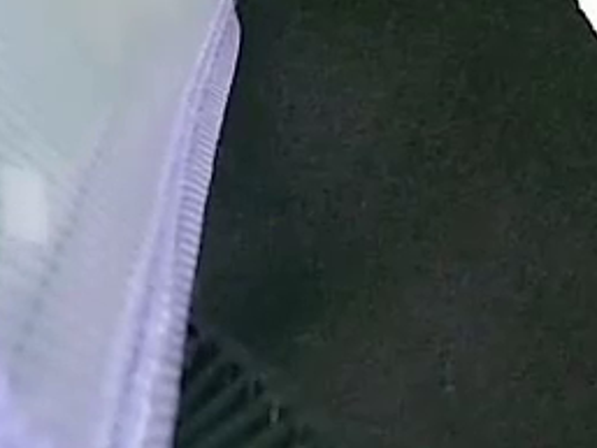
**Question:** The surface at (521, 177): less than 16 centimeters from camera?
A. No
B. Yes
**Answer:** A

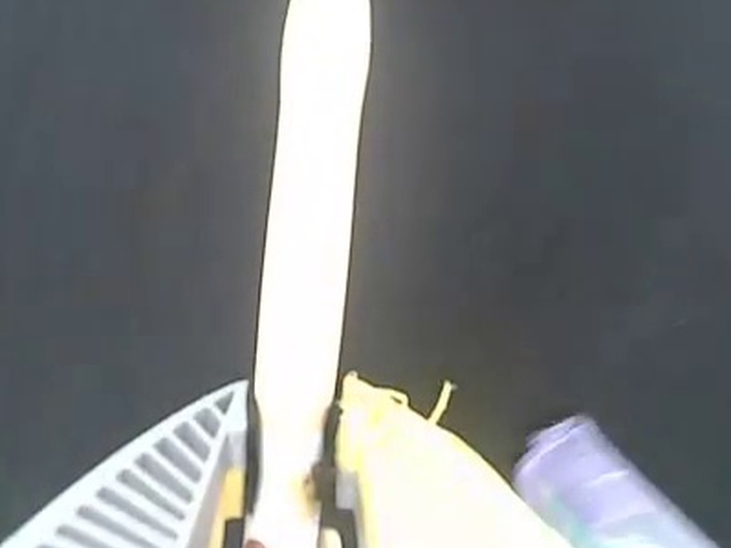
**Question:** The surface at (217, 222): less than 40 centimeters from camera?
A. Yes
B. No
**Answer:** A

